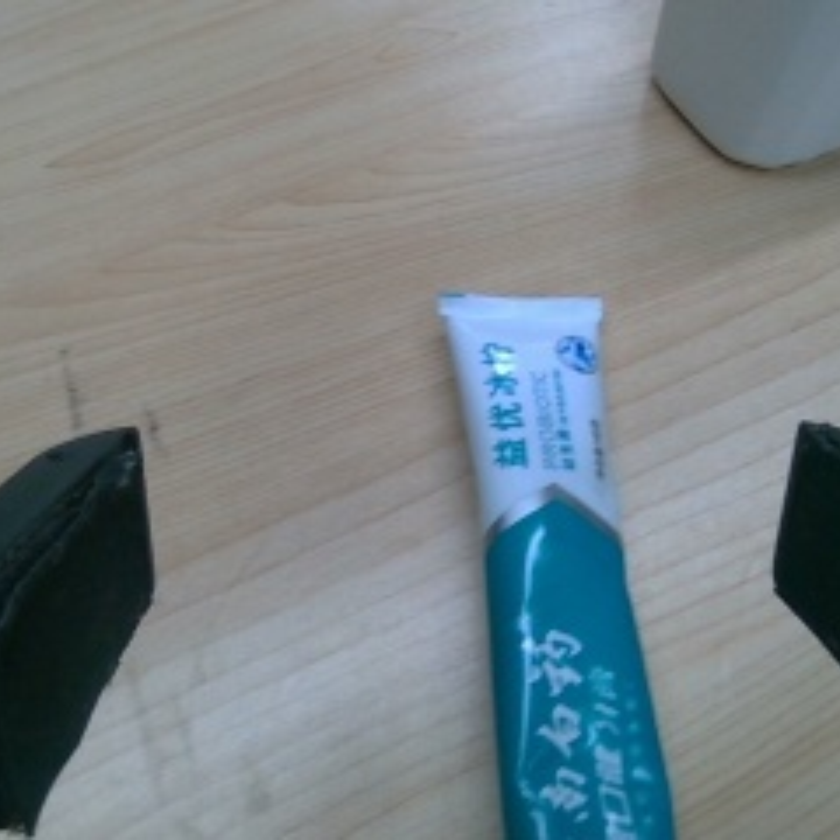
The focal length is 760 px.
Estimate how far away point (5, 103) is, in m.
0.29
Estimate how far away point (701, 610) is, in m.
0.18
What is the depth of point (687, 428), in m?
0.21
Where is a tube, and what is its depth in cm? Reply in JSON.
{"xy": [582, 778], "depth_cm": 15.0}
